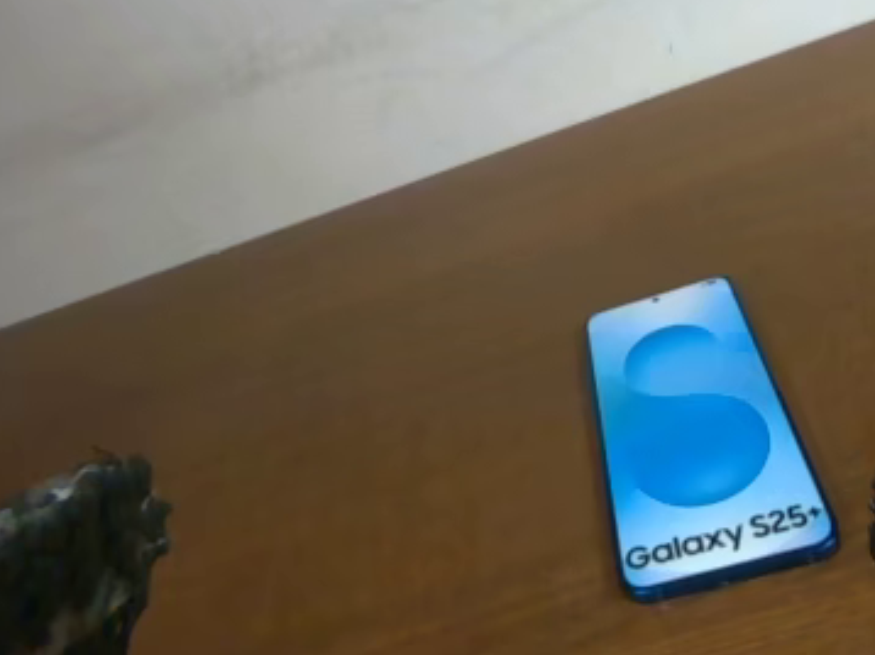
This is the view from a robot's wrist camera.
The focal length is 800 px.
To grasp the phone, what opening width is needed (millimeters)? No need to be exact. Answer in a sentence.
The physical width of the phone comes out to 75 mm.
I want to know how far the phone is from the camera. Measure in millimeters. No need to be exact. Answer in a sentence.
The distance from the camera to the phone is 286 mm.
